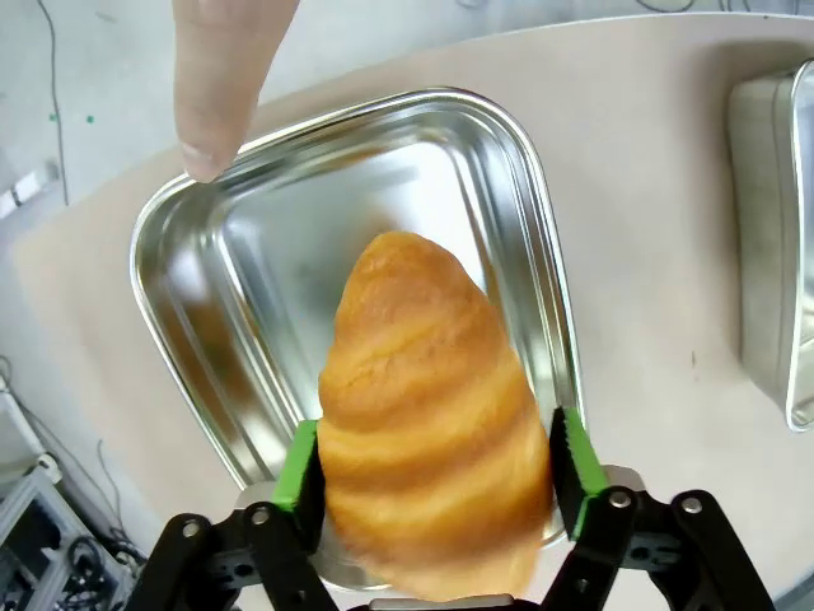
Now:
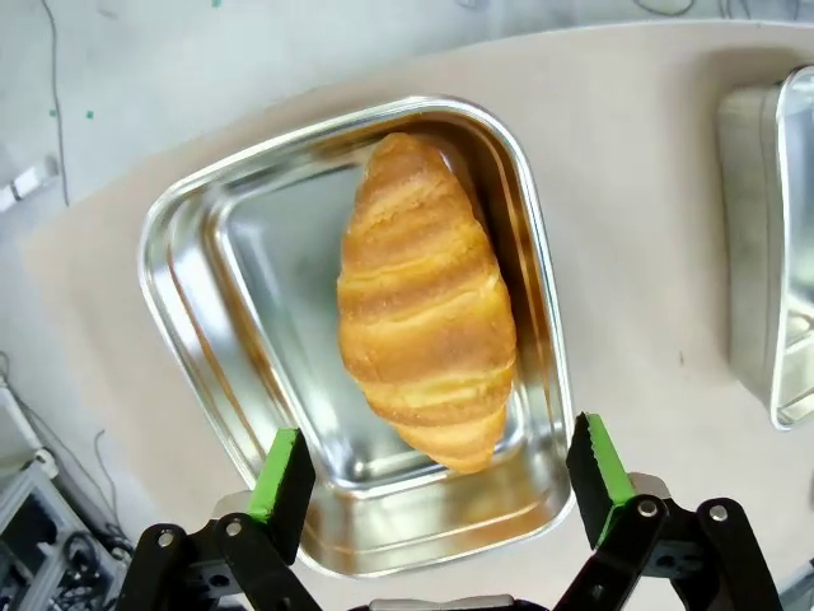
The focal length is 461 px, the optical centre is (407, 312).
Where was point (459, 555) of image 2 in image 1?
hidden
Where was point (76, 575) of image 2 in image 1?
[81, 580]
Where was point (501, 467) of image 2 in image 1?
hidden
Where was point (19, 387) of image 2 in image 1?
[22, 393]
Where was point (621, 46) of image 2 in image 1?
[628, 38]
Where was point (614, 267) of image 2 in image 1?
[625, 267]
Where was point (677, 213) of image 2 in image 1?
[688, 209]
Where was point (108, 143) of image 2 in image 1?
[108, 147]
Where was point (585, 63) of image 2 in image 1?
[592, 55]
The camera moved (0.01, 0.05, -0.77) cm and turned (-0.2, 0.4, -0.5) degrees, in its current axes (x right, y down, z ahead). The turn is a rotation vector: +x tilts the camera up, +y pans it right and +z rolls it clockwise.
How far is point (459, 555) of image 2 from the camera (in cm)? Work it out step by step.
Match in image 1: hidden, so can't triangulate
Depth by eye ≈ 19.0 cm
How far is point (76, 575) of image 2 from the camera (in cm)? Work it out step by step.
Match in image 1: (81, 580)
Lens distortion: too large to triangulate
Depth by eye ≈ 112.5 cm
